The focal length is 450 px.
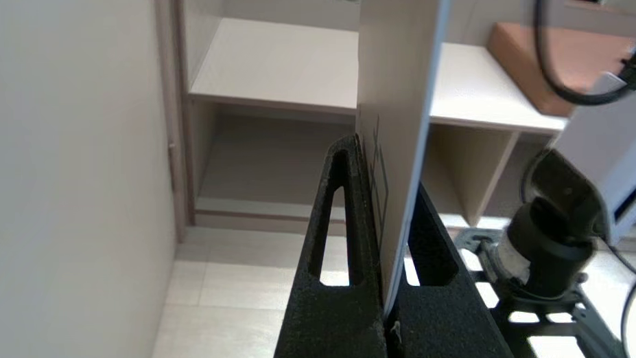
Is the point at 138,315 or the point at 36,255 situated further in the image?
the point at 138,315

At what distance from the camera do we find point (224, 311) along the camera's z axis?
98.9 centimetres

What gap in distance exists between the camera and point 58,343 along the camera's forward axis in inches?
18.91

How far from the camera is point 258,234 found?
1.16 meters

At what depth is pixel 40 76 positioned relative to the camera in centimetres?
42.0

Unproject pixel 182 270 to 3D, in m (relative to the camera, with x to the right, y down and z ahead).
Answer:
(-0.318, 0.212, 1.048)

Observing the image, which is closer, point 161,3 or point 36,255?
point 36,255

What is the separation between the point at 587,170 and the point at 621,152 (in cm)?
2.9

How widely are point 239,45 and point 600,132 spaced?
97.4 cm

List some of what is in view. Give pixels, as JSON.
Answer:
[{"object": "sign", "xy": [405, 88]}]

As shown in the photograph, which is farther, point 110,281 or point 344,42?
point 344,42

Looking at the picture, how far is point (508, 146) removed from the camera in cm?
112.2

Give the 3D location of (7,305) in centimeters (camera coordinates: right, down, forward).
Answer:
(-26.5, 10.8, 38.2)

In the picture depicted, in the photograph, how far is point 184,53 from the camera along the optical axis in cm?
88.5

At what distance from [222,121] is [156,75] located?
1.982 ft

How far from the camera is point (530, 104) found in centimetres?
113.7

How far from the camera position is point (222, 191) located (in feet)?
3.91

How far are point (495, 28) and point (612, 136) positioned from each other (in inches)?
43.66
